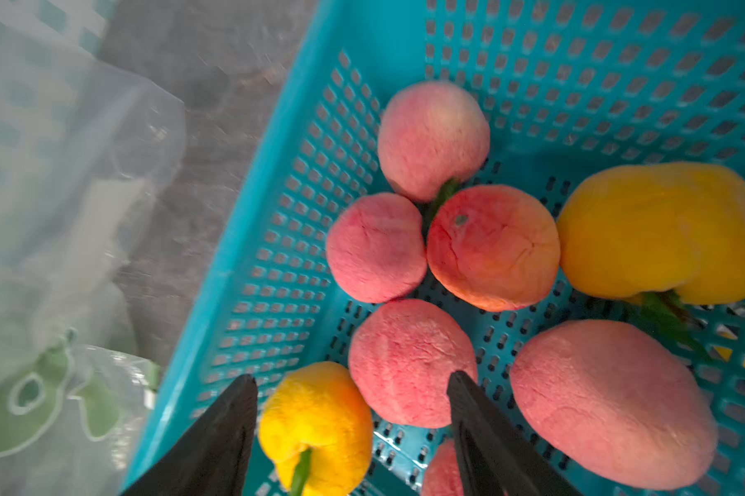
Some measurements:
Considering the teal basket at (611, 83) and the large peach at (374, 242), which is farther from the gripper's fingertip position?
the teal basket
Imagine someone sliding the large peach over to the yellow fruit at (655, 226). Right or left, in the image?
right
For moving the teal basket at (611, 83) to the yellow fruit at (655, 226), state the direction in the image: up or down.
down
